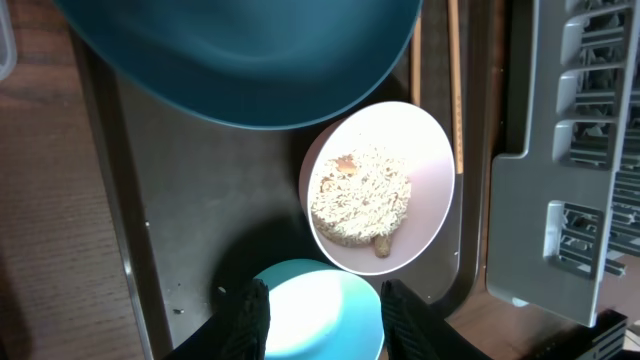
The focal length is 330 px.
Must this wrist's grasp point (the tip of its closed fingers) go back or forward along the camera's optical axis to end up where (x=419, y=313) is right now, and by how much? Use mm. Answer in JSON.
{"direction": "back", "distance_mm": 26}

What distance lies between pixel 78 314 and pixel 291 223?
144 millimetres

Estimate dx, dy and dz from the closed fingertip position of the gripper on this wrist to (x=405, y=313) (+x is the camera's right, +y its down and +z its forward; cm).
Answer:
(1.9, -0.5, -2.6)

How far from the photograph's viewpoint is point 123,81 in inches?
7.24

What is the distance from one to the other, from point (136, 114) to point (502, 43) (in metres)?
0.314

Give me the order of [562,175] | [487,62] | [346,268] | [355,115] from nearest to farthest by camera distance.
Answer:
[355,115], [346,268], [562,175], [487,62]

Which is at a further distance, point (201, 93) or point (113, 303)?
point (113, 303)

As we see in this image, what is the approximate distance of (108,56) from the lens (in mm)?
137

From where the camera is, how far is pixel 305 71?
0.717 feet

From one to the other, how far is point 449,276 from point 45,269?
329 millimetres

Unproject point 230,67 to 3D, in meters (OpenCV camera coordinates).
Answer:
(-0.058, -0.071, 0.202)

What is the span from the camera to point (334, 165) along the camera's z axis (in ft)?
0.783

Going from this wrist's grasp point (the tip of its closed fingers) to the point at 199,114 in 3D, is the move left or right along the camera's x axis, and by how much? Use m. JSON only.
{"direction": "left", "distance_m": 0.059}

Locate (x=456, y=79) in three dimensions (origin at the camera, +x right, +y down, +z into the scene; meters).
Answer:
(0.117, -0.089, 0.284)

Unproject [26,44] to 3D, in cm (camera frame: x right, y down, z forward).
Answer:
(-15.1, -6.9, 16.4)

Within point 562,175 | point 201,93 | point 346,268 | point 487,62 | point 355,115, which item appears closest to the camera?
point 201,93

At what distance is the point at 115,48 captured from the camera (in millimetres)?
146

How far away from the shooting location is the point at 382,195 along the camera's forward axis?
0.253 meters

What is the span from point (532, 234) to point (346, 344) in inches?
7.98

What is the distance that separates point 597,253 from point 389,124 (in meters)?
0.207

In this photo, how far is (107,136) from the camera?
186 mm

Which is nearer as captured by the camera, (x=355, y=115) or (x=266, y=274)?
(x=355, y=115)

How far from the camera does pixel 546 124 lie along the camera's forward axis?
278mm

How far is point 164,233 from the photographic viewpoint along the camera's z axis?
0.209 metres

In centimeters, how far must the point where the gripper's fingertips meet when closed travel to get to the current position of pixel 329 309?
18.8

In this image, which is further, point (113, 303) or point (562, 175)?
point (562, 175)

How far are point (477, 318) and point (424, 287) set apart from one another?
105 mm
